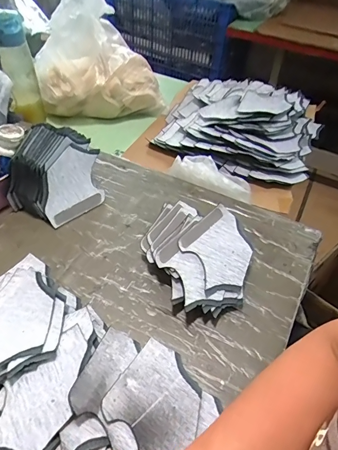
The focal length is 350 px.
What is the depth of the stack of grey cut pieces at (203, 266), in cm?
52.2
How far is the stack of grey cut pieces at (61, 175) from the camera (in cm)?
58.1
